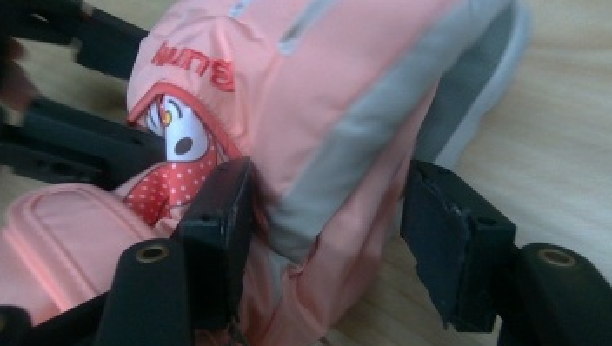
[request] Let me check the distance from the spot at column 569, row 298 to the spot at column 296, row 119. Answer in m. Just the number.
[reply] 0.058
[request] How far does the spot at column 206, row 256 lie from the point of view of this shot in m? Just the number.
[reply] 0.067
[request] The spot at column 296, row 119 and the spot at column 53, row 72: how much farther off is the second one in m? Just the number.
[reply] 0.122
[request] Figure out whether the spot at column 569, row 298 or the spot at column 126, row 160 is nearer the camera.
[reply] spot at column 569, row 298
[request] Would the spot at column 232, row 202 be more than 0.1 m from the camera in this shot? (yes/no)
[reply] No
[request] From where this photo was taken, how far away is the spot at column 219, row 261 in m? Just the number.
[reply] 0.067
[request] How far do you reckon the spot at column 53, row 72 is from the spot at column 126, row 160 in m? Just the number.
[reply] 0.159
